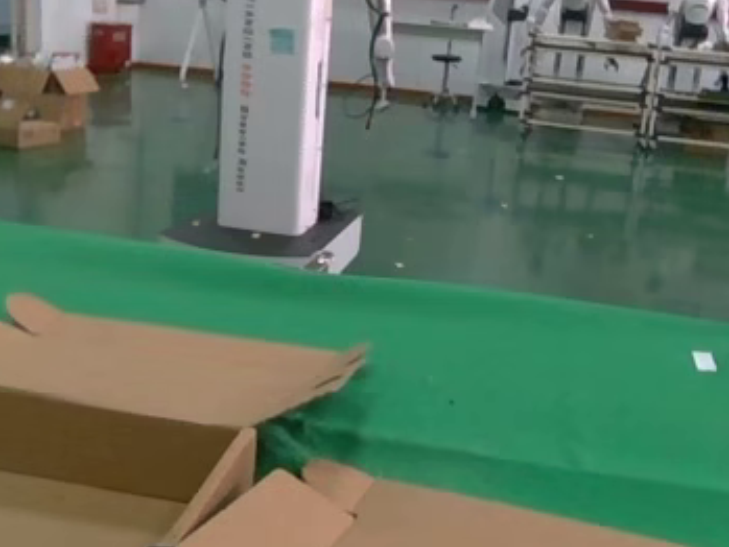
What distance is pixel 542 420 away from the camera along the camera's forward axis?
0.58 m

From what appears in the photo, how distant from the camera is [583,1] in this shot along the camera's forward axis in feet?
19.39

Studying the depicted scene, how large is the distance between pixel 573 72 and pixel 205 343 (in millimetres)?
5821

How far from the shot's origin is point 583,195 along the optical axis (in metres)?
4.51

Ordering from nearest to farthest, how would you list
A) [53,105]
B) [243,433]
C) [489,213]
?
[243,433] < [489,213] < [53,105]

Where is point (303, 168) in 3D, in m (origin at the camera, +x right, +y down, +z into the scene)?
(-0.193, -0.340, 2.633)

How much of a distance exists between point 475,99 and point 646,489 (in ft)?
20.24

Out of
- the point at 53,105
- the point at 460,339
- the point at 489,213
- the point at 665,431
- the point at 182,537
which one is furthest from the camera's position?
the point at 53,105

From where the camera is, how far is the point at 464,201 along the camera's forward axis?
4.22m

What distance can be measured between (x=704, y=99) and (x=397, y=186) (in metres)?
2.73

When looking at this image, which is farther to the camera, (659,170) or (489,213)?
(659,170)

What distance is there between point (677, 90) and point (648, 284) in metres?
3.07

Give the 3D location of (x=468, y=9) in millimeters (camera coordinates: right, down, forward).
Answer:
(835, -2114, 6413)

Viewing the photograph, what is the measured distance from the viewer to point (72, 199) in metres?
3.86

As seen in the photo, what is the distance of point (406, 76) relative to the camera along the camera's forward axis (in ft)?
21.91

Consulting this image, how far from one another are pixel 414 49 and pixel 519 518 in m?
6.43

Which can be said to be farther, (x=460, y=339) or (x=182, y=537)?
(x=460, y=339)

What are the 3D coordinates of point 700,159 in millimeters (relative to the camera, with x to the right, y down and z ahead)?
(2343, -793, 5558)

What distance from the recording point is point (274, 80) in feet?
8.24

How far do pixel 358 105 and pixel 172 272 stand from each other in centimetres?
552.9

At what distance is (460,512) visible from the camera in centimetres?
47.2

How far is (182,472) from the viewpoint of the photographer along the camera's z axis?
473 mm

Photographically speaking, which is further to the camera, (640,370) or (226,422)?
(640,370)
